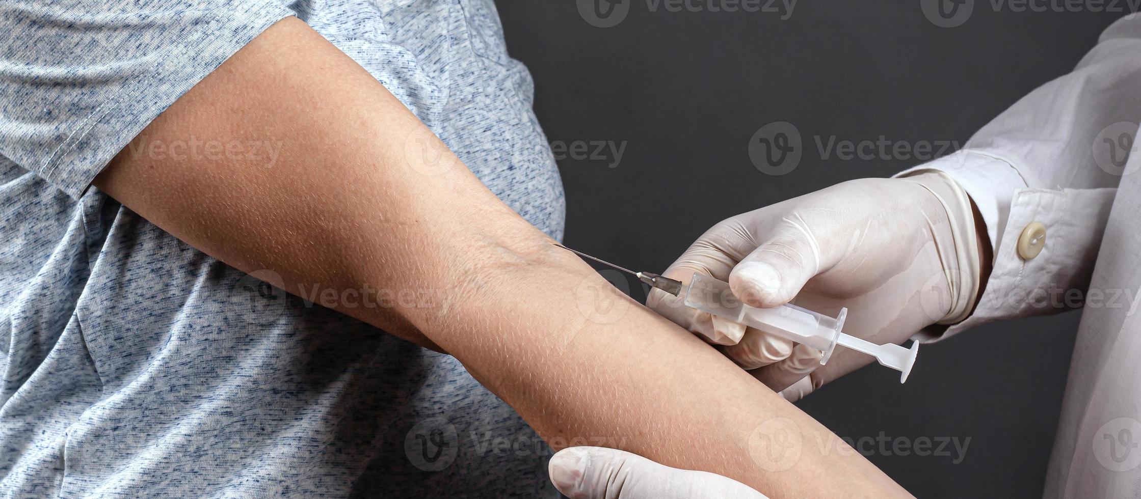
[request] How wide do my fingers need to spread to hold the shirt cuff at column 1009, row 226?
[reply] 7.6 cm
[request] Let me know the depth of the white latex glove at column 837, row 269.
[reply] 37.8 cm
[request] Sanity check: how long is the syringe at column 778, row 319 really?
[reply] 13.4 cm
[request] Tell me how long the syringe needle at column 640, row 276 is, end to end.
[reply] 5.0 cm
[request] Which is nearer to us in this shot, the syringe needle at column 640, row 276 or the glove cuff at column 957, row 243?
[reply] the syringe needle
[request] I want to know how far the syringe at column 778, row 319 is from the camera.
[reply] 33.3 cm
